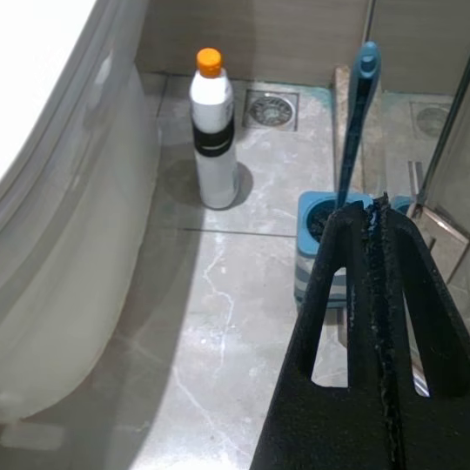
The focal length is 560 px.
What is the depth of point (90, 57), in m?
0.48
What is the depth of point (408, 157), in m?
0.94
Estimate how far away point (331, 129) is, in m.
1.02
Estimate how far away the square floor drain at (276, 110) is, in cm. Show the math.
True size ≈ 9.4 cm
Edge pixels: (245, 108), (297, 112)
Size in the image = √((297 − 245)² + (112 − 108)²) = 52 px
Distance from the camera = focal length × true size ÷ size in the image = 560 × 9.4 ÷ 52 = 101.2 cm
